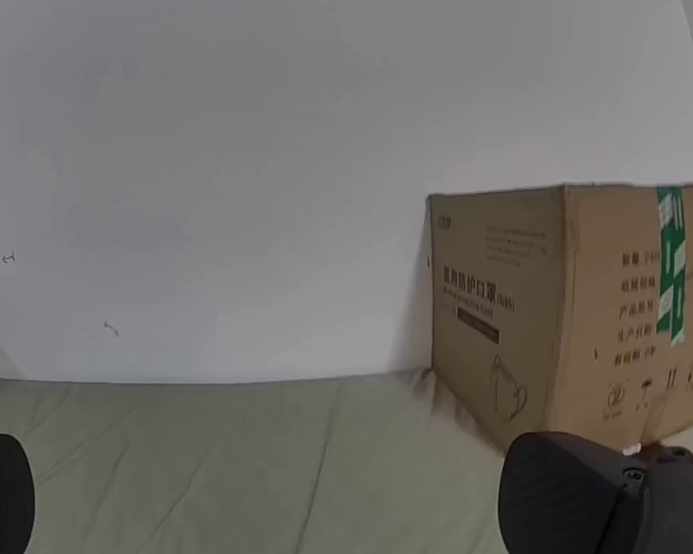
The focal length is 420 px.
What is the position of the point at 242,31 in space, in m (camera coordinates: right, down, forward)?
(-0.267, -0.684, 1.010)

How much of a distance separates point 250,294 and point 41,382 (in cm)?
71.1

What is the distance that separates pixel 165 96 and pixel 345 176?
1.797 feet

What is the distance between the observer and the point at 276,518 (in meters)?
0.588

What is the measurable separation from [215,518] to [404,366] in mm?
765

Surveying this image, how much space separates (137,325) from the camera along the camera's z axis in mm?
1080

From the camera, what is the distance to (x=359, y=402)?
1.023 meters

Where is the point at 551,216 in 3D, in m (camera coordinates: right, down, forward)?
(0.325, -0.088, 0.616)

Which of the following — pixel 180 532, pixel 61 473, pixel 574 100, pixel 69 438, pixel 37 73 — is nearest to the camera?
pixel 180 532

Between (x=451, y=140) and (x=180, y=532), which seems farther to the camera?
(x=451, y=140)

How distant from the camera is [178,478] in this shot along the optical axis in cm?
66.8

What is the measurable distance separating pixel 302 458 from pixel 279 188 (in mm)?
685

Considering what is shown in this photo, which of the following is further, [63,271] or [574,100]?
[574,100]

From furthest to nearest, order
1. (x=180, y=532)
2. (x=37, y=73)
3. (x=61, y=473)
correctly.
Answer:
(x=37, y=73), (x=61, y=473), (x=180, y=532)

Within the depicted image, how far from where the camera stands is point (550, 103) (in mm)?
1176

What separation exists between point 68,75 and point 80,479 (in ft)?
3.529

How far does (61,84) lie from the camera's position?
930mm

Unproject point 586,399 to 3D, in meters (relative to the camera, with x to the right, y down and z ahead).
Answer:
(0.415, 0.210, 0.636)

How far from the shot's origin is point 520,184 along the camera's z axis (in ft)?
3.906

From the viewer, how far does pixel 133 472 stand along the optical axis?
66.6cm

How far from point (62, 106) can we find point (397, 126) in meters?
0.975

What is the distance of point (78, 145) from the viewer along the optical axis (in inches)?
38.28

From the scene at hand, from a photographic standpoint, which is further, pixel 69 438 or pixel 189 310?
pixel 189 310
